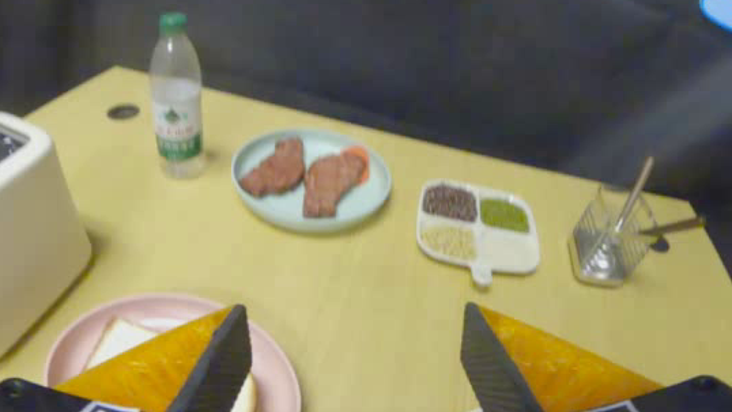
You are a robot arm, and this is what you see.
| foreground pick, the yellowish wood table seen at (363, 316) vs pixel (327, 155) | the yellowish wood table seen at (363, 316) |
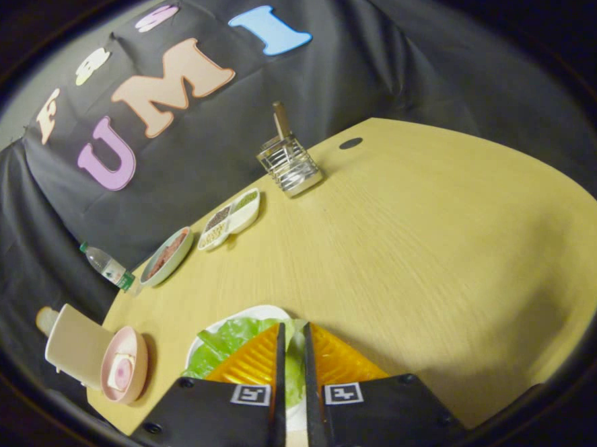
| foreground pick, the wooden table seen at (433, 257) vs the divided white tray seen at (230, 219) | the wooden table |
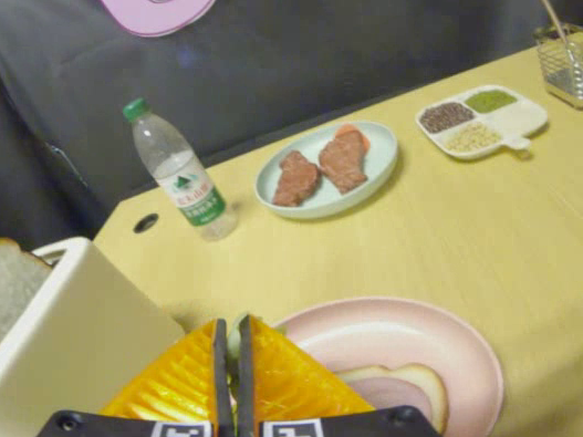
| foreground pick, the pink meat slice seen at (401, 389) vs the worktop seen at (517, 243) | the pink meat slice |
